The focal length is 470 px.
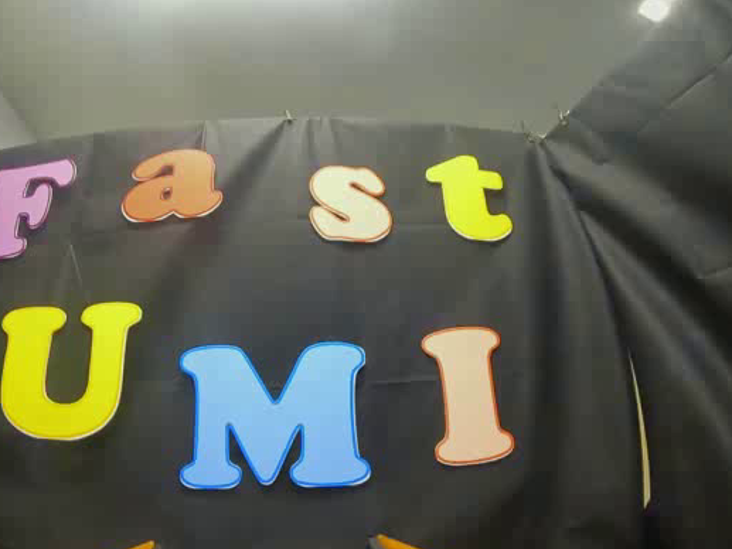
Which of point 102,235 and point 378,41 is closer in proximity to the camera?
point 102,235

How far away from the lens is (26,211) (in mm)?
921

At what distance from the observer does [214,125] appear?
1.190 metres

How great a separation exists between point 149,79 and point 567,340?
8.595ft

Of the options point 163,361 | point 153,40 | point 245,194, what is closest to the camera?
point 163,361

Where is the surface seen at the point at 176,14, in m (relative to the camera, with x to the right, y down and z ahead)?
(-0.860, -1.649, 1.929)

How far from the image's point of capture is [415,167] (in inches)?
46.98

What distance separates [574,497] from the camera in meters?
0.763

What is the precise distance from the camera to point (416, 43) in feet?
7.355

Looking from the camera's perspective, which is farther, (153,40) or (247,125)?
(153,40)

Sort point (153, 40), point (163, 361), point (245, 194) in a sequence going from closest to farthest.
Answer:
point (163, 361) < point (245, 194) < point (153, 40)

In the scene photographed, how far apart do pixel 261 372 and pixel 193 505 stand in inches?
12.19

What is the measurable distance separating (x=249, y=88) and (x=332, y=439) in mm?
2456

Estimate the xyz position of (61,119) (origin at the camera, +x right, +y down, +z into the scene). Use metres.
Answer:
(-1.896, -1.302, 2.398)

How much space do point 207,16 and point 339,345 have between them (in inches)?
86.31

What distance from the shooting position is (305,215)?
1030 mm

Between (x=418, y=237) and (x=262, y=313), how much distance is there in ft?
1.358

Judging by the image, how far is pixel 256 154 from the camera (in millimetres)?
1121

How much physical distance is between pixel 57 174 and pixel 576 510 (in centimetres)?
154.3

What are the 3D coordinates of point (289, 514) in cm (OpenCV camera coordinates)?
(-11.7, 47.2, 68.4)

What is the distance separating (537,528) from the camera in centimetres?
75.0

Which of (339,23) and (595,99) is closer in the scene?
(595,99)

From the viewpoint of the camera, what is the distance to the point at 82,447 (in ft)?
2.202
